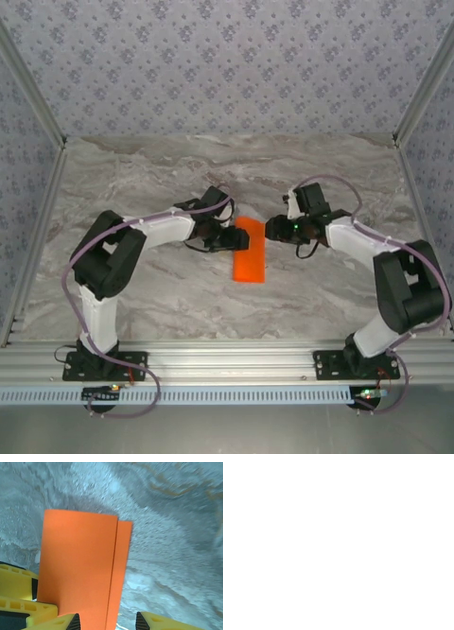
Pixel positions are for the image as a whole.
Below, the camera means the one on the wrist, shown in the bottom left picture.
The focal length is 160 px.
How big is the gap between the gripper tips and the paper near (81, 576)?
6.8cm
